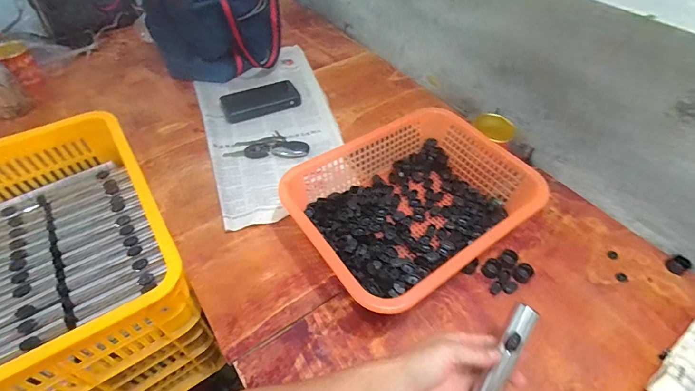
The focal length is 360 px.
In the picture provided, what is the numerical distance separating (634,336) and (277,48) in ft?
2.761

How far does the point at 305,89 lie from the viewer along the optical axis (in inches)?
30.95

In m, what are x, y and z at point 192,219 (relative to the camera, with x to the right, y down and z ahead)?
(-0.246, 0.039, 0.569)

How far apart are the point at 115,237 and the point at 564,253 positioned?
712 mm

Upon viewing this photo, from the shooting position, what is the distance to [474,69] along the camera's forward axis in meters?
0.691

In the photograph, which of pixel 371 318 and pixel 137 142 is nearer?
pixel 371 318

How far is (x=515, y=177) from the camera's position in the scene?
0.560 metres

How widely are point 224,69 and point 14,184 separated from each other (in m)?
0.438

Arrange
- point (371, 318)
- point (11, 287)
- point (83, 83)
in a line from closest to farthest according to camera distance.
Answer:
point (371, 318), point (11, 287), point (83, 83)

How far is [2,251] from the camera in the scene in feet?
1.841

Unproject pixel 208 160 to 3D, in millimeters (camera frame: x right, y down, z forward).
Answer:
(-252, -64, 652)

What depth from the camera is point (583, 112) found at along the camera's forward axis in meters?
0.563

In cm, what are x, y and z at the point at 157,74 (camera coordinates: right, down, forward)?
(-43.8, -27.8, 83.0)

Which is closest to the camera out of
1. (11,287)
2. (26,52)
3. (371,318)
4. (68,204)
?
(371,318)

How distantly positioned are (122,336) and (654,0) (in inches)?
30.54

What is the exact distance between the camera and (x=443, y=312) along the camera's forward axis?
0.486 metres

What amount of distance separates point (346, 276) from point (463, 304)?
0.614 feet

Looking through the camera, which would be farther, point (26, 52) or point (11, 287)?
point (26, 52)

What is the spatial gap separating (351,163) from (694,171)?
0.465 metres

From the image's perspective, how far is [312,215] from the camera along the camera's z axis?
54.9 centimetres

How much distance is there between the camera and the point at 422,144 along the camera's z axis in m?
0.653

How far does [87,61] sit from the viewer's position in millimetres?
841

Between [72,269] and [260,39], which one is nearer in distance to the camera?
[72,269]
